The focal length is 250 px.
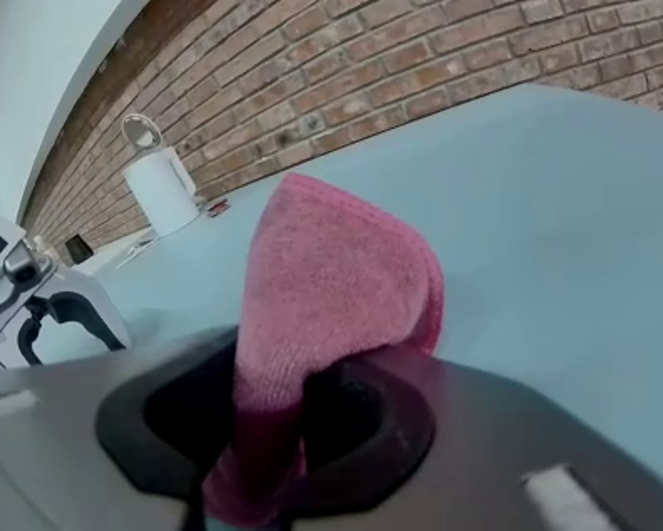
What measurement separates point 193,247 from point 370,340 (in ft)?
1.427

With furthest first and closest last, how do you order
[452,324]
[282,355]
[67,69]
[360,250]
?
[67,69] > [452,324] > [360,250] > [282,355]

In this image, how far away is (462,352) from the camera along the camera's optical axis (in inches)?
5.06

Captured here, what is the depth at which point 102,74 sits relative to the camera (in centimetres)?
51.9

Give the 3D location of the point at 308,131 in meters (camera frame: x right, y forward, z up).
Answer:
(-0.048, 0.588, 0.341)

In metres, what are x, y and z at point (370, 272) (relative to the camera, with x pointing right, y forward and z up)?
(0.015, 0.102, -0.003)

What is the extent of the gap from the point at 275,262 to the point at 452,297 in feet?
0.373

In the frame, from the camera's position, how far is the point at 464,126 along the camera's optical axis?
0.375 meters

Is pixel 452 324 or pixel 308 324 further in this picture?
pixel 452 324

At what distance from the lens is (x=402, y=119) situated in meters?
0.534

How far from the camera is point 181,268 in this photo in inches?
14.32

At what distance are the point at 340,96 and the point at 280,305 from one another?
0.597m

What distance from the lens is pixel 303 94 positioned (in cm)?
52.9

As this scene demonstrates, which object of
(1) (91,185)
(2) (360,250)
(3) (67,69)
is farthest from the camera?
(1) (91,185)

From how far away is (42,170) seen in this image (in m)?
0.924

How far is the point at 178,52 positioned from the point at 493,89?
2.797 feet

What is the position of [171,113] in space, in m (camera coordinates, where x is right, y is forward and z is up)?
(-0.503, 0.602, 0.477)

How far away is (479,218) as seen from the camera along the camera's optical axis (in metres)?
0.200

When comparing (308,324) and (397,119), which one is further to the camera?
(397,119)

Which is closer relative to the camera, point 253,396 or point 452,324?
point 253,396

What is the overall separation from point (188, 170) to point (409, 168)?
2.420 feet

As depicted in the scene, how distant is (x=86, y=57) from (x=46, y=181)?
4.343 feet

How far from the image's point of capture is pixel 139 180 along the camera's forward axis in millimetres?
499
